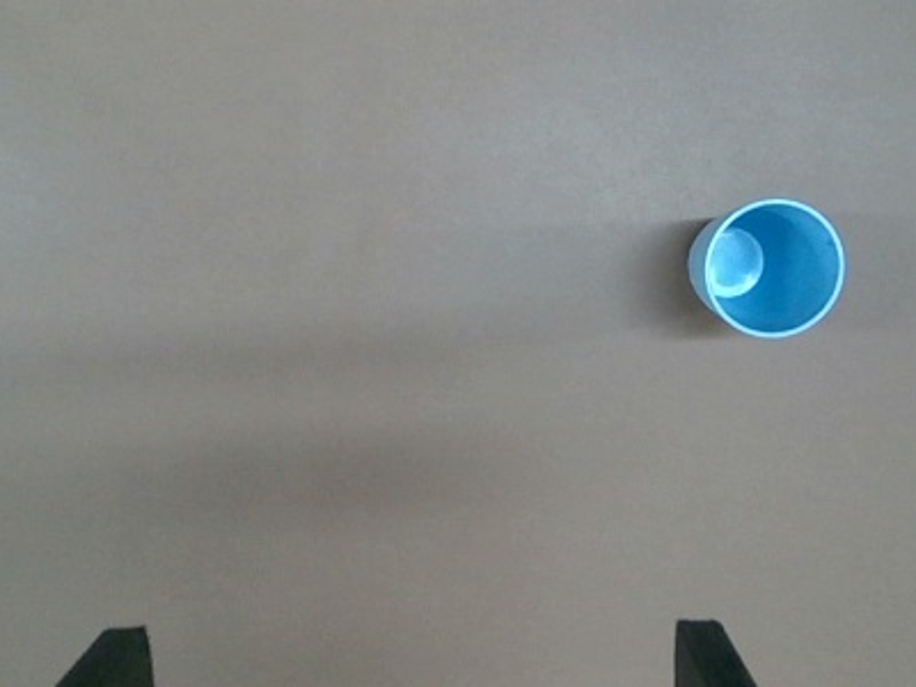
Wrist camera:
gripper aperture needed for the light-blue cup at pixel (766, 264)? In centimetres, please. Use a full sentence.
The width across the light-blue cup at pixel (766, 264) works out to 9.2 cm.
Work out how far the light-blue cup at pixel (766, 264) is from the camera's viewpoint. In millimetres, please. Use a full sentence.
Along the camera's viewing axis, the light-blue cup at pixel (766, 264) is 599 mm out.
